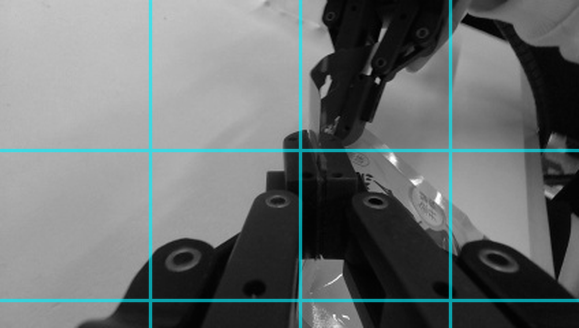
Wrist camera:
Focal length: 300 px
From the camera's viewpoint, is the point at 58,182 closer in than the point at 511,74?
Yes
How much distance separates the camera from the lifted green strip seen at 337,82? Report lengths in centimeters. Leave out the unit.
15.3
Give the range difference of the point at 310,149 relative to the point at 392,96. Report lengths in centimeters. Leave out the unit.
-19.3
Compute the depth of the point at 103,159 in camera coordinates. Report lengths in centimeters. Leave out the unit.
18.0
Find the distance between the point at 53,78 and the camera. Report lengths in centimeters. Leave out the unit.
21.6
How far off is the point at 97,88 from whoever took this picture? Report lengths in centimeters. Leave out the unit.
21.8
